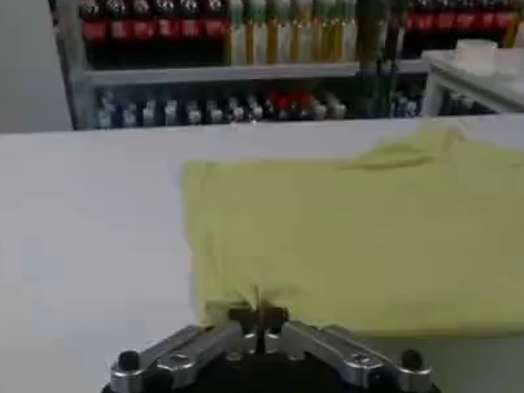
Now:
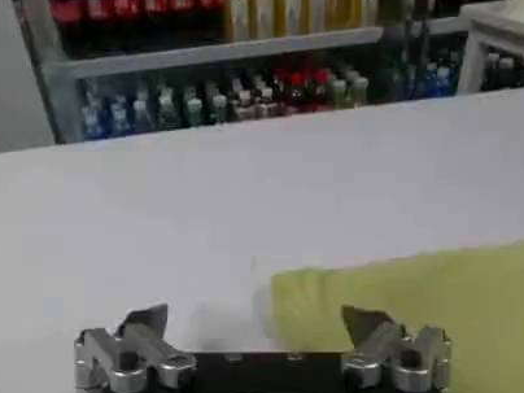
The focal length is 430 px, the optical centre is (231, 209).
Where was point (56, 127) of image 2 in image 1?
[75, 121]
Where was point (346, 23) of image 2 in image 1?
[329, 58]
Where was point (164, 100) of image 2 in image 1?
[169, 110]
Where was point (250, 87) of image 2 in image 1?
[244, 105]
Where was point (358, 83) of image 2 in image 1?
[337, 109]
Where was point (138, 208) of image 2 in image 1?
[142, 172]
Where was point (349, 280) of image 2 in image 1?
[267, 215]
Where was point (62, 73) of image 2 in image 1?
[85, 80]
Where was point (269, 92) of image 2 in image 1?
[259, 111]
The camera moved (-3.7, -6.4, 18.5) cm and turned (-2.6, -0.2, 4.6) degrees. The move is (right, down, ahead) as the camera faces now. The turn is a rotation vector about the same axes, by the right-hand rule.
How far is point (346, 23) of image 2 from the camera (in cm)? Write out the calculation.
Match in image 1: (329, 58)
Lens distortion: small
Corrected for the turn = (329, 58) rotated by (2.6, 0.2, -4.6) degrees = (319, 28)
Parallax in x = 319 − 346 = -27 px
Pixels from centre = 319 − 231 = 88 px
Depth = (focal length × move right − pixels from centre × move ahead) / parallax = (430 × (-3.7) − 88 × 18.5) / (-27) = (-1591 − 1628) / (-27) = -3219 / (-27) = 119.2 cm
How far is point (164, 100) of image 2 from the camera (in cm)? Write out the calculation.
Match in image 1: (169, 110)
Lens distortion: small
Corrected for the turn = (169, 110) rotated by (2.6, 0.2, -4.6) degrees = (161, 95)
Parallax in y = 95 − 100 = -5 px, too small to triangulate
Depth ≈ 121.1 cm
